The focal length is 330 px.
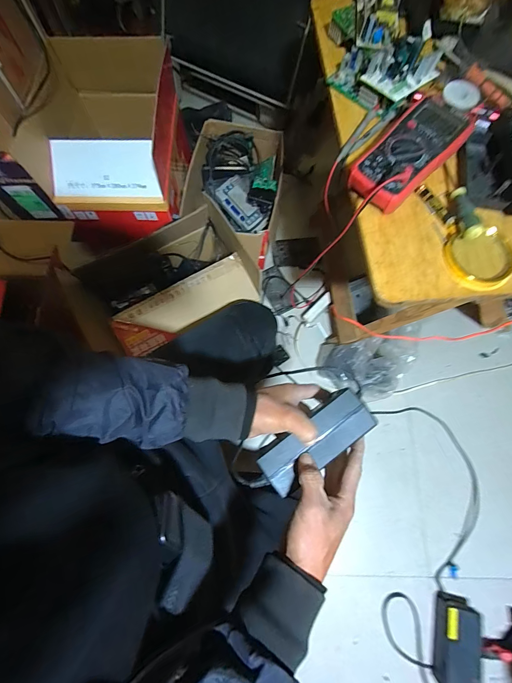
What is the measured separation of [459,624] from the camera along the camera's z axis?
735 millimetres

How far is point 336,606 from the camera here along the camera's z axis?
801mm

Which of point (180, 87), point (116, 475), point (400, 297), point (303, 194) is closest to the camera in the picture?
point (116, 475)

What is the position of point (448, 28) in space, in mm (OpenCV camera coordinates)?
(330, -537, 554)

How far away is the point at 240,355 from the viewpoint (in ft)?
1.937

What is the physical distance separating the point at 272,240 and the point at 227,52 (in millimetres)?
568

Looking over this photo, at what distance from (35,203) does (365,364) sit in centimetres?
101.3

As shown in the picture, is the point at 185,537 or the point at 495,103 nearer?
the point at 185,537

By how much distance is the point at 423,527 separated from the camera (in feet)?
2.713

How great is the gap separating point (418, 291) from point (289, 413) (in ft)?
0.800

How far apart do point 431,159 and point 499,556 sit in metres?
0.927

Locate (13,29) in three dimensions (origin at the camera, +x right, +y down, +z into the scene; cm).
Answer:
(-51.2, -65.7, 68.3)

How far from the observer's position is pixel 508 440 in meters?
0.903

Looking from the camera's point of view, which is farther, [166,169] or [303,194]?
[303,194]

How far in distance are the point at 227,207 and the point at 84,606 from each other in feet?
3.037

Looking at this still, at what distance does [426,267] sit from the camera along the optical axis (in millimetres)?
448

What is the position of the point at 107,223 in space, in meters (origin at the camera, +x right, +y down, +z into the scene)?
(-0.405, -0.322, 0.884)

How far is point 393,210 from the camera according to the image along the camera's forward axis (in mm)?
472

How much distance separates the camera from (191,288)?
694 millimetres

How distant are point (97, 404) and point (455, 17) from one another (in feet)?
2.678

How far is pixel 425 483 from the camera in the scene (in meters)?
0.853

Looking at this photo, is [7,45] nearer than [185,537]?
No

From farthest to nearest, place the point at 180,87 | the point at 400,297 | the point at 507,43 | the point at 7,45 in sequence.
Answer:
1. the point at 180,87
2. the point at 7,45
3. the point at 507,43
4. the point at 400,297
